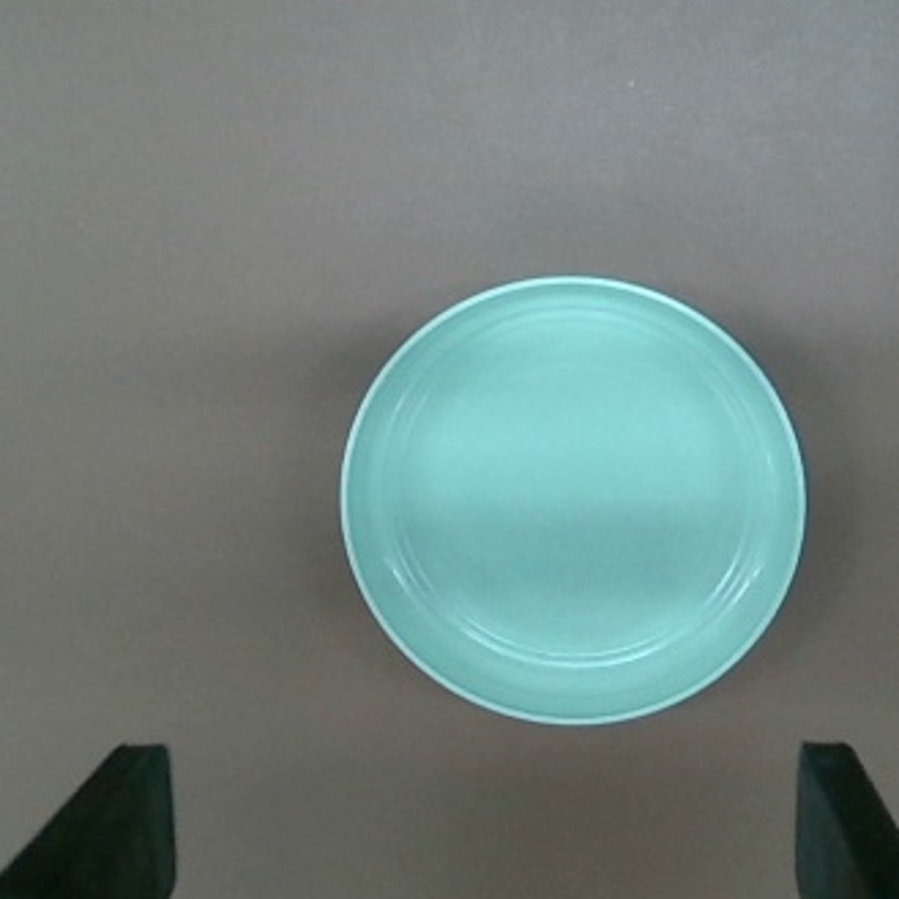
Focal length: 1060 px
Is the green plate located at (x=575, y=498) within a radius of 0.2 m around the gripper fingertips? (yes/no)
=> No.
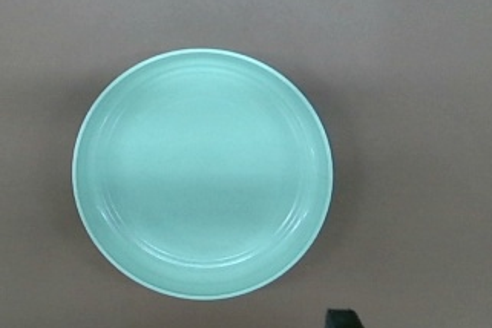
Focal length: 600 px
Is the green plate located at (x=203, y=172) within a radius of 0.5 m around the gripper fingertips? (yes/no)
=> Yes.
